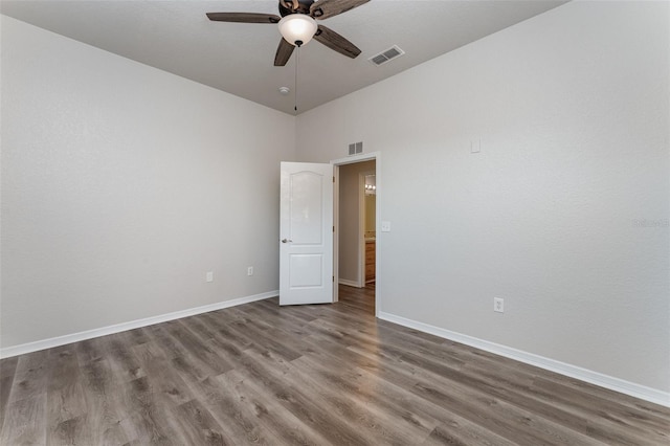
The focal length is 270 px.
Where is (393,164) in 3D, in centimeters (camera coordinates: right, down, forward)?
(74, -74, 341)

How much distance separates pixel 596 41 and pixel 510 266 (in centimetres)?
194

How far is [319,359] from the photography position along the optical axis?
2.45 meters

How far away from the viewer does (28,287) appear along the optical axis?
2.57 metres

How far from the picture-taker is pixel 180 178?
3.53 metres

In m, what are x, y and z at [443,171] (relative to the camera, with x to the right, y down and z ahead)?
(1.20, -0.57, 2.98)

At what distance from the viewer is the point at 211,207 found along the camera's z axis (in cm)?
382

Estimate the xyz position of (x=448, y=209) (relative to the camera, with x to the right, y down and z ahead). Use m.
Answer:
(1.24, -0.14, 2.94)

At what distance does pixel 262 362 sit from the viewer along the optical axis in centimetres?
239

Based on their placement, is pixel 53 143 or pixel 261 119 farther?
pixel 261 119

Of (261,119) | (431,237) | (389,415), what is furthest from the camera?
(261,119)

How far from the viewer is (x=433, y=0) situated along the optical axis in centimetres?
223

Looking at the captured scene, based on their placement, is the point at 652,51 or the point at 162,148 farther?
the point at 162,148

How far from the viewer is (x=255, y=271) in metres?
4.29

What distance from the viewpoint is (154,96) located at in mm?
3311

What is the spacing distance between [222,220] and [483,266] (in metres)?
3.39

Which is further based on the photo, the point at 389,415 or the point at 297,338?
the point at 297,338

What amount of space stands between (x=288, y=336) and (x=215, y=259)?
1667 mm

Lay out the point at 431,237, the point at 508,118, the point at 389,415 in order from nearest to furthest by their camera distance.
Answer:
the point at 389,415, the point at 508,118, the point at 431,237

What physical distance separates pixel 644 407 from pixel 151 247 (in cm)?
469

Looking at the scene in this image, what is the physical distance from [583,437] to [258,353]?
240 centimetres

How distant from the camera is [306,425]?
1.66 meters

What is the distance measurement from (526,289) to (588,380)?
2.52 feet
